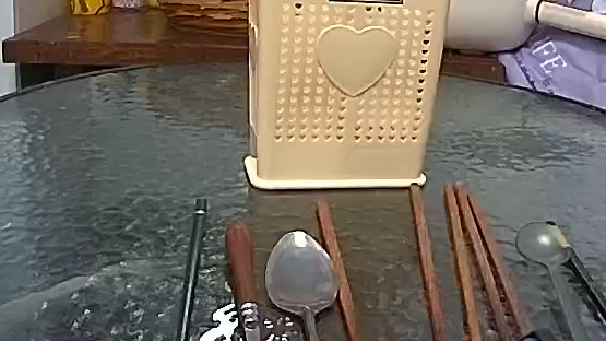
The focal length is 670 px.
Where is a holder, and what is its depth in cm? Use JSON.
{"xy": [348, 75], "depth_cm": 46.0}
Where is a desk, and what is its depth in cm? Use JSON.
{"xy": [46, 199], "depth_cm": 45.7}
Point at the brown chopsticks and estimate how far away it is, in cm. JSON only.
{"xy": [466, 297], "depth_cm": 33.6}
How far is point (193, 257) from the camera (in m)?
0.385
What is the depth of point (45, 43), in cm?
102.3
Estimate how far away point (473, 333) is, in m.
0.304
